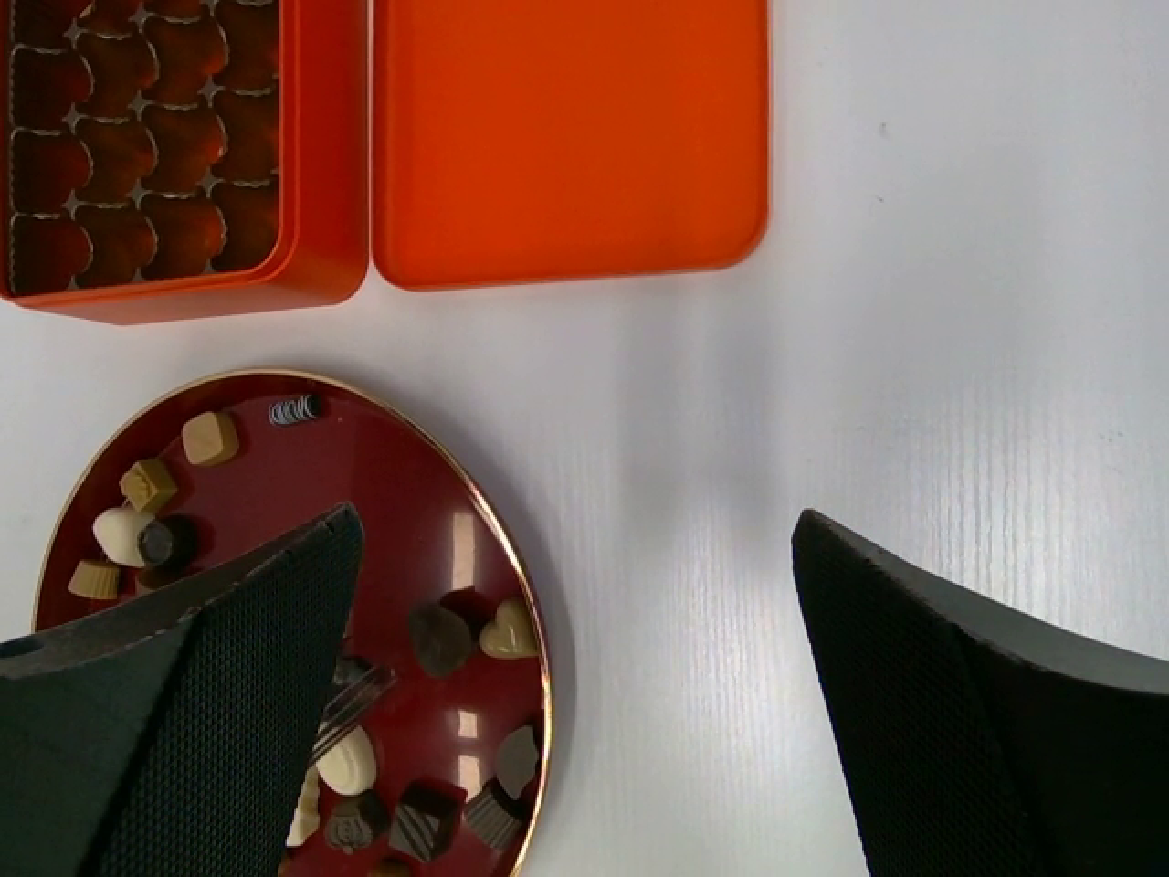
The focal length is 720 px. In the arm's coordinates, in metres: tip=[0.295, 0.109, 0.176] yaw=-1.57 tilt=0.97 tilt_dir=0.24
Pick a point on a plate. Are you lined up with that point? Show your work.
Plate: at (441, 547)
Spot straight below the gripper: (703, 501)
Gap right in the picture ≈ -0.122 m
Gap up in the picture ≈ -0.023 m
Picture right, in the arm's axes = (cos(yaw), sin(yaw)) = (cos(-1.57), sin(-1.57)) = (0.001, -1.000)
Picture up, in the arm's axes = (-sin(yaw), cos(yaw)) = (1.000, 0.001)
Move = gap right × picture right + gap up × picture up = -0.122 × (0.001, -1.000) + (-0.023) × (1.000, 0.001) = (-0.023, 0.122) m
Target = tip + move = (0.295, 0.109) + (-0.023, 0.122) = (0.272, 0.231) m
Length of the move = √((-0.023)² + 0.122²) = 0.124 m
Lined up (within 0.02 m)? 0.124 ≥ 0.02, so no
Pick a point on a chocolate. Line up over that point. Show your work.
Chocolate: at (424, 823)
Spot straight below the gripper: (703, 501)
Gap right in the picture ≈ -0.122 m
Gap up in the picture ≈ -0.145 m
Picture right, in the arm's axes = (cos(yaw), sin(yaw)) = (cos(-1.57), sin(-1.57)) = (0.001, -1.000)
Picture up, in the arm's axes = (-sin(yaw), cos(yaw)) = (1.000, 0.001)
Move = gap right × picture right + gap up × picture up = -0.122 × (0.001, -1.000) + (-0.145) × (1.000, 0.001) = (-0.145, 0.122) m
Target = tip + move = (0.295, 0.109) + (-0.145, 0.122) = (0.150, 0.231) m
Length of the move = √((-0.145)² + 0.122²) = 0.189 m
Lined up before the move (within 0.02 m)? 0.189 ≥ 0.02, so no
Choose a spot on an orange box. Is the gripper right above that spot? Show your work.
Orange box: at (561, 137)
Spot straight below the gripper: (703, 501)
Gap right in the picture ≈ -0.062 m
Gap up in the picture ≈ 0.163 m
Picture right, in the arm's axes = (cos(yaw), sin(yaw)) = (cos(-1.57), sin(-1.57)) = (0.001, -1.000)
Picture up, in the arm's axes = (-sin(yaw), cos(yaw)) = (1.000, 0.001)
Move = gap right × picture right + gap up × picture up = -0.062 × (0.001, -1.000) + 0.163 × (1.000, 0.001) = (0.163, 0.062) m
Target = tip + move = (0.295, 0.109) + (0.163, 0.062) = (0.458, 0.171) m
Length of the move = √(0.163² + 0.062²) = 0.174 m
Lined up (within 0.02 m)? 0.174 ≥ 0.02, so no
